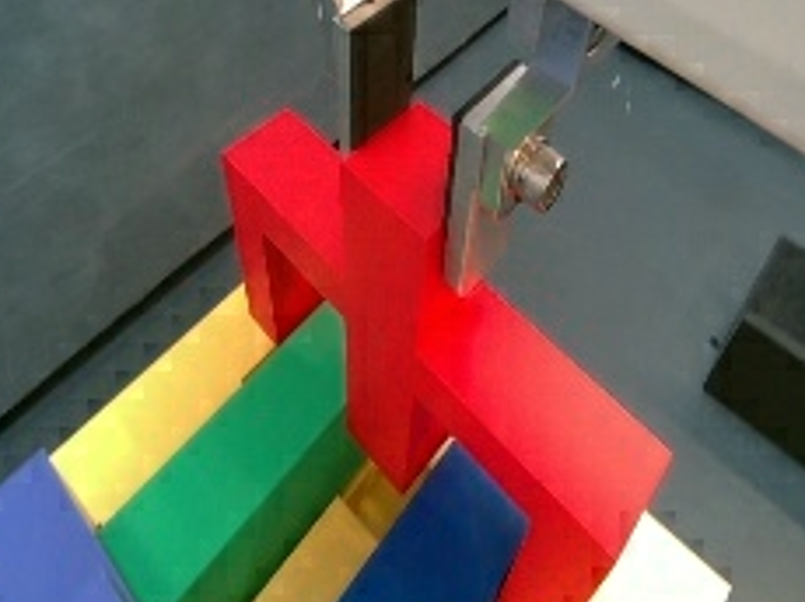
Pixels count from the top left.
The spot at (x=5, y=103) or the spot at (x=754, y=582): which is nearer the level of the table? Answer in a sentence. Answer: The one that's lower is the spot at (x=754, y=582).
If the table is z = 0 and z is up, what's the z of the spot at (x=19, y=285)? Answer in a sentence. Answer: The spot at (x=19, y=285) is 3.8 centimeters above the table.
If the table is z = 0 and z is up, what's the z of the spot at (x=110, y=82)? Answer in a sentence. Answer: The spot at (x=110, y=82) is 7.8 centimeters above the table.
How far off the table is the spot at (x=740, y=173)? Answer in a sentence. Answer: Relative to the table, the height of the spot at (x=740, y=173) is 0.0 centimeters.
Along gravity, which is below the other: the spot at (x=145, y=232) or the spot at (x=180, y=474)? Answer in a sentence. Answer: The one that's lower is the spot at (x=145, y=232).
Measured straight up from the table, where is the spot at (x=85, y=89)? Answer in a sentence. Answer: The spot at (x=85, y=89) is 7.9 centimeters above the table.
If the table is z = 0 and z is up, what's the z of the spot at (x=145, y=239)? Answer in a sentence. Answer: Relative to the table, the height of the spot at (x=145, y=239) is 2.5 centimeters.
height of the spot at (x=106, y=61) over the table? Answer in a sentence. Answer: The spot at (x=106, y=61) is 8.4 centimeters above the table.
